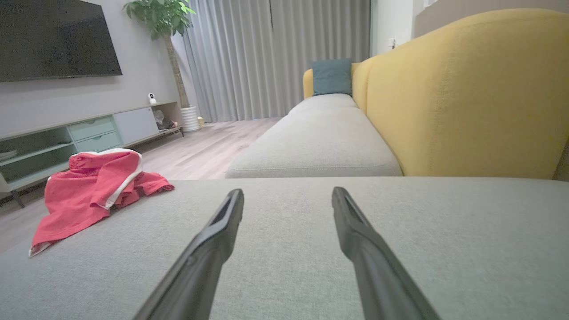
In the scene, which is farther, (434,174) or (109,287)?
(434,174)

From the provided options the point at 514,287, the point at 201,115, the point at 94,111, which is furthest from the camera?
the point at 201,115

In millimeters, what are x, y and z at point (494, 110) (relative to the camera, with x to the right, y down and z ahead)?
(439, -141, 443)

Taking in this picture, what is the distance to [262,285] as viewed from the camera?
0.23 metres

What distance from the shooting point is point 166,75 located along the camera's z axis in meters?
3.25

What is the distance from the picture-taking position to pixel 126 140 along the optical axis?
229.1cm

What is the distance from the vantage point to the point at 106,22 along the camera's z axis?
2361mm

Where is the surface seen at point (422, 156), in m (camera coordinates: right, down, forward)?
(0.352, -0.055, 0.556)

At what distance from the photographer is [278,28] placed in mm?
3326

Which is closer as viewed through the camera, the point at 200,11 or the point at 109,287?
the point at 109,287

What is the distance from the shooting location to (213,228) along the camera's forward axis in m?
0.09

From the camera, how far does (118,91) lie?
2.54 meters

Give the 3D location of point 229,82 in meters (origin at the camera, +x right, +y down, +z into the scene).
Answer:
(-0.975, -1.665, 3.814)

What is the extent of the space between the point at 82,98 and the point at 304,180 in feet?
9.28

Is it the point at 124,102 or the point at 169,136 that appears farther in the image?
the point at 169,136

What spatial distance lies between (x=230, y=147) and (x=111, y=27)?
2017 millimetres

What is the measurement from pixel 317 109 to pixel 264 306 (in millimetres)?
1450

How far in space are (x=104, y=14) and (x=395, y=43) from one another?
3104 millimetres

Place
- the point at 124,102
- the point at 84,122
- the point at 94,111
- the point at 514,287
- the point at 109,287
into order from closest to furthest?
the point at 514,287
the point at 109,287
the point at 84,122
the point at 94,111
the point at 124,102

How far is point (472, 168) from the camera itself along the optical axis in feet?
1.64

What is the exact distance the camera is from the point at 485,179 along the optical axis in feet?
1.37

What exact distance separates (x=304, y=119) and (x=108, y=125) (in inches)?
81.60

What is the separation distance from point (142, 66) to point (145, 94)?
355mm
